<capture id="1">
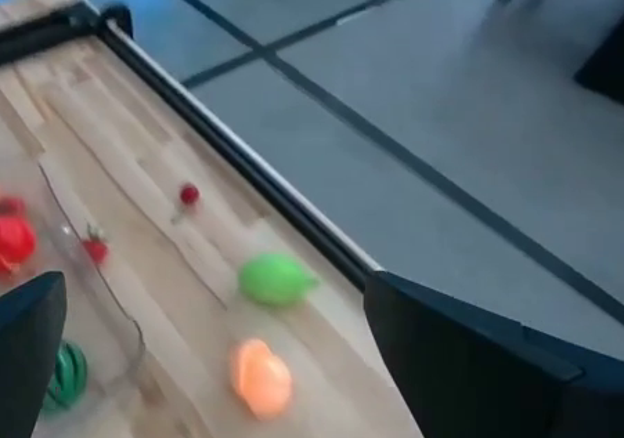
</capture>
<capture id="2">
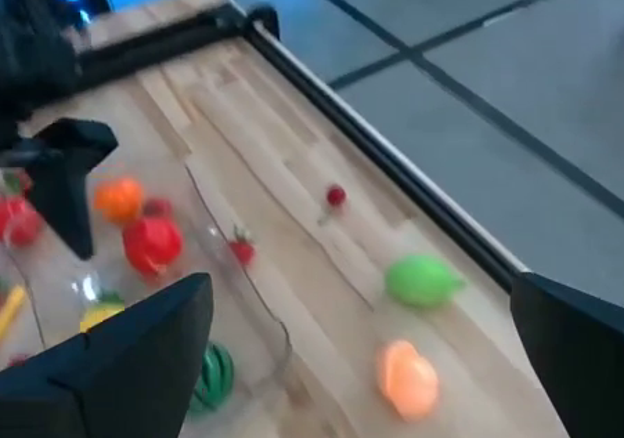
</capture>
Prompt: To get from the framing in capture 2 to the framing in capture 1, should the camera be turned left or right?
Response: right

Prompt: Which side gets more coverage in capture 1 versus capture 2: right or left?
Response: right

